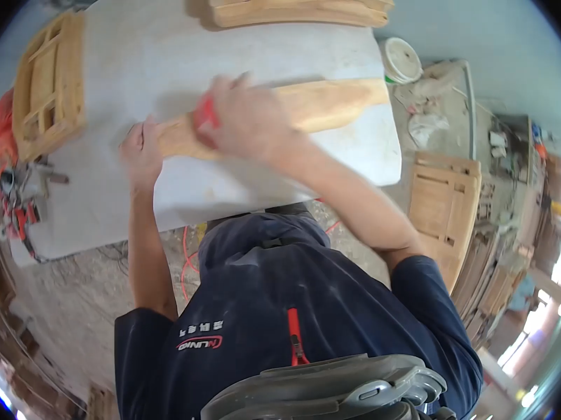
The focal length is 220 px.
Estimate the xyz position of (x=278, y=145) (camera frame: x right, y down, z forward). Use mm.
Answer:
(-3, -75, 243)

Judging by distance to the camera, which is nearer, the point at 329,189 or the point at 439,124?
the point at 329,189

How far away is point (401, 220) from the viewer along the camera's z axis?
0.905ft

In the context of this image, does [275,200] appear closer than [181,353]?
No

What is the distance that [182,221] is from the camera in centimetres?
59.4

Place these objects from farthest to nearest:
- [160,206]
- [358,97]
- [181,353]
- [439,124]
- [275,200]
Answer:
[439,124], [275,200], [160,206], [358,97], [181,353]

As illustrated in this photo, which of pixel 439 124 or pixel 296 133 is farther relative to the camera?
pixel 439 124

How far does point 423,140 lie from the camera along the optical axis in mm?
1383

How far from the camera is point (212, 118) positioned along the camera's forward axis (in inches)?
10.07

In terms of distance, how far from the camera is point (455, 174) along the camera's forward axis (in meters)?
1.144

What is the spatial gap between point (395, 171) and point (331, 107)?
439 mm

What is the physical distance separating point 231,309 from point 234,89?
0.852ft

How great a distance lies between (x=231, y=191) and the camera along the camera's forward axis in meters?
0.618

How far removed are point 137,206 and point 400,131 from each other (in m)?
1.716

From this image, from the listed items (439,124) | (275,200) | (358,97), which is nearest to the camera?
(358,97)

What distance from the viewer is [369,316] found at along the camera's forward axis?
0.182 metres

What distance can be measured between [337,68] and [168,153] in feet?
1.847

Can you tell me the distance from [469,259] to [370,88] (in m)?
2.054

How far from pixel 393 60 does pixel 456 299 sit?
7.093ft

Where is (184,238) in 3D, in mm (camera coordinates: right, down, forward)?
(-615, 180, 1289)

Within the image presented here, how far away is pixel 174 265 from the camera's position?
4.277 feet

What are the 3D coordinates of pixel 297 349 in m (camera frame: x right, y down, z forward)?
(0.015, 0.118, 0.156)

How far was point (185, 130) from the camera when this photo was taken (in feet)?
1.092
